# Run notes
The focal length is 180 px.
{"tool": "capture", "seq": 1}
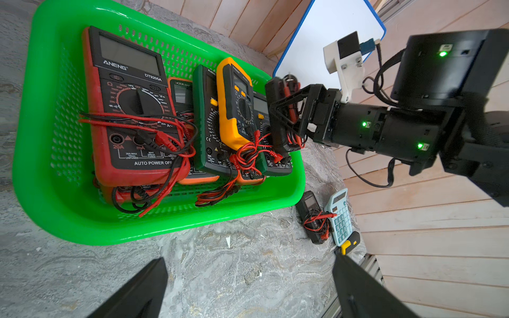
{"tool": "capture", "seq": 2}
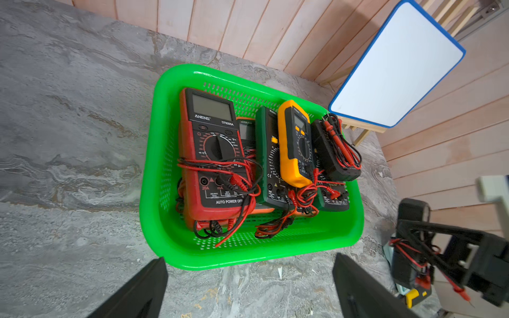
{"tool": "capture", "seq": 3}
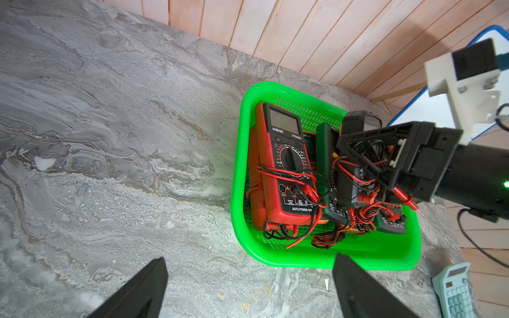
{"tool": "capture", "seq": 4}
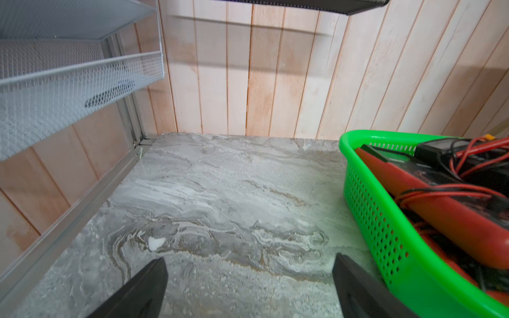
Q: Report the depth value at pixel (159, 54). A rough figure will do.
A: In this image, the depth of pixel (159, 54) is roughly 0.34 metres.
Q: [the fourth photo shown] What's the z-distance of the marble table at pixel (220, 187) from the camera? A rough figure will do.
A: The distance from the camera to the marble table at pixel (220, 187) is 0.31 metres.
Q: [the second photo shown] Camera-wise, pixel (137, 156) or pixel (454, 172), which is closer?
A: Checking pixel (137, 156) against pixel (454, 172), the one with less depth is pixel (137, 156).
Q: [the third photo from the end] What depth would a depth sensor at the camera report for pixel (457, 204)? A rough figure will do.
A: The scene depth at pixel (457, 204) is 0.53 metres.
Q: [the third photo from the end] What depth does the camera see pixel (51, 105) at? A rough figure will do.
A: The distance from the camera to pixel (51, 105) comes out to 0.25 metres.
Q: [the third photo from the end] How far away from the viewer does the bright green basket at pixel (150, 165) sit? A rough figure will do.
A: Looking through the camera, the bright green basket at pixel (150, 165) is about 0.20 metres away.
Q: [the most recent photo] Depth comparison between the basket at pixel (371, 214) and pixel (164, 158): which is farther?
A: Of the pair the basket at pixel (371, 214) and pixel (164, 158), the one farther out is pixel (164, 158).
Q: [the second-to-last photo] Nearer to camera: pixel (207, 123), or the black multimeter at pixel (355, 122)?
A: Comparing how far pixel (207, 123) and the black multimeter at pixel (355, 122) are from the camera, the nearer is the black multimeter at pixel (355, 122).
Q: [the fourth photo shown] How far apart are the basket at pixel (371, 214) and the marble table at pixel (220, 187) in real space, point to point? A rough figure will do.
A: The 3D distance between the basket at pixel (371, 214) and the marble table at pixel (220, 187) comes to 0.22 metres.
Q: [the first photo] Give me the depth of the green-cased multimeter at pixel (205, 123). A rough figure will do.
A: As far as I can tell, the green-cased multimeter at pixel (205, 123) is 0.26 metres from the camera.
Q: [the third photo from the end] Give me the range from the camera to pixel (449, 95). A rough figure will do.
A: The distance from the camera to pixel (449, 95) comes out to 0.54 metres.
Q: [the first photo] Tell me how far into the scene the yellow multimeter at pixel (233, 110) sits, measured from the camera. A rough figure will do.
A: The distance from the camera to the yellow multimeter at pixel (233, 110) comes out to 0.25 metres.
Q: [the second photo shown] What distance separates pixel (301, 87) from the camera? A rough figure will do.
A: The estimated depth of pixel (301, 87) from the camera is 0.55 metres.
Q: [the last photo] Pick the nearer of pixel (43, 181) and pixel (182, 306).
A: Looking at pixel (43, 181) and pixel (182, 306), the camera sits closer to pixel (182, 306).
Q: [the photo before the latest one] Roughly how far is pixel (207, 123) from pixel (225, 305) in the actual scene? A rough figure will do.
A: Pixel (225, 305) lies at a distance from pixel (207, 123) of about 0.28 metres.
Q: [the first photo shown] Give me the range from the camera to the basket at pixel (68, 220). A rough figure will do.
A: Along the camera's viewing axis, the basket at pixel (68, 220) is 0.14 metres out.
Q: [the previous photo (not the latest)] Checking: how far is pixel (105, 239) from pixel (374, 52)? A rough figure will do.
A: The estimated distance from pixel (374, 52) to pixel (105, 239) is 0.67 metres.
